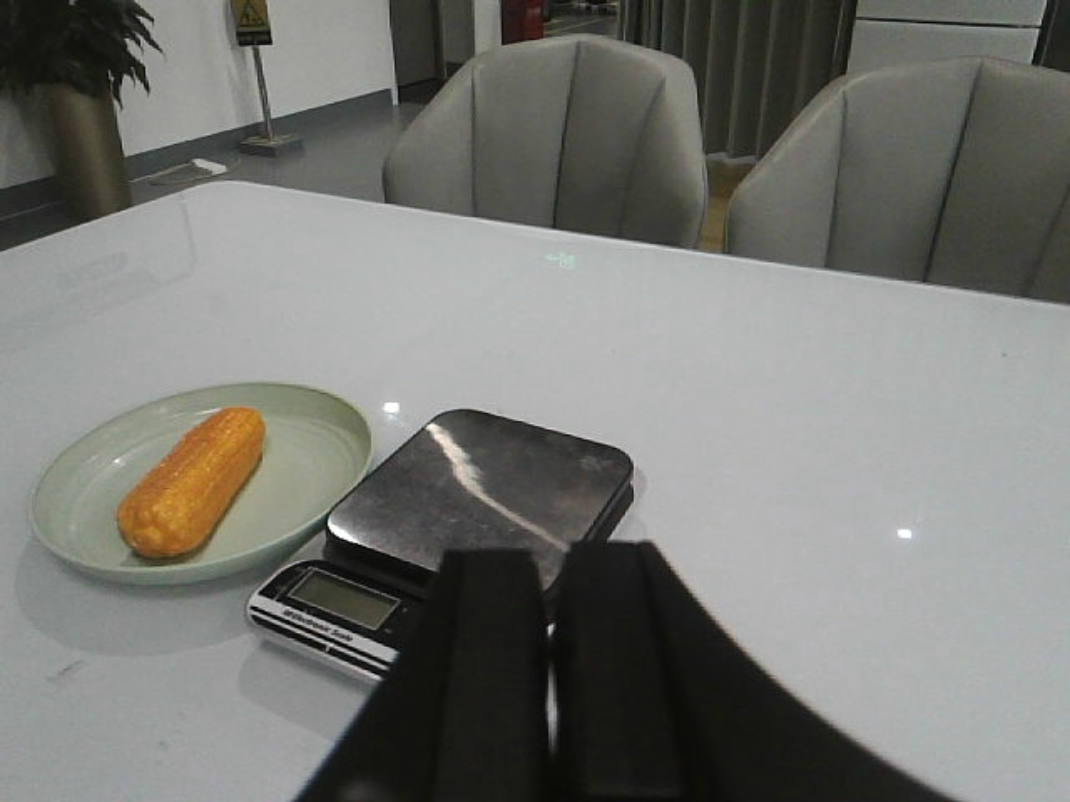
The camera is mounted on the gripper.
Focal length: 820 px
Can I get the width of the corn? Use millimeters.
48 mm.
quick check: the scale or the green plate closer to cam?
The scale.
